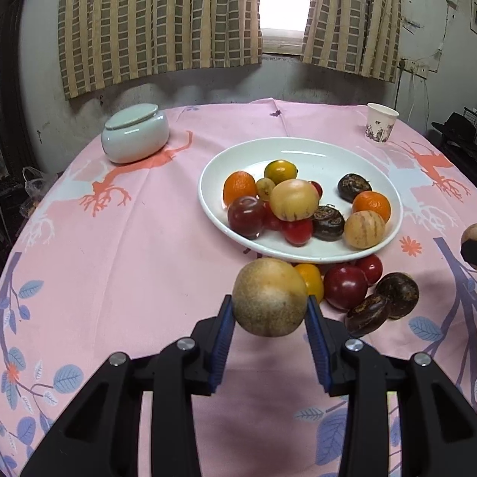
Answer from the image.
Input: In 'from the camera, the round tan-brown fruit located at (x=269, y=298) is on the ___ of the lidded pale ceramic jar located at (x=135, y=133)', which option is incorrect, right or left?
Output: Left.
Input: If the arm carries something sideways from the round tan-brown fruit located at (x=269, y=298) to the lidded pale ceramic jar located at (x=135, y=133), which direction does it move across the picture, left or right?
Output: Left.
Input: In a top-to-bottom list of what's in the photo, would the paper cup located at (x=380, y=123) be placed after the round tan-brown fruit located at (x=269, y=298)?
Output: No.
Input: Applying a synthetic depth-of-field filter focused right near the lens, which would lose more detail, the round tan-brown fruit located at (x=269, y=298) or the paper cup located at (x=380, y=123)?
Output: The paper cup.
Input: The paper cup located at (x=380, y=123) would linger in the frame longest under a pan in which direction, left or right?
Output: Right.
Input: If a list named the lidded pale ceramic jar located at (x=135, y=133) as the bulky one and the round tan-brown fruit located at (x=269, y=298) as the compact one, would the list contain an error?
Output: No.
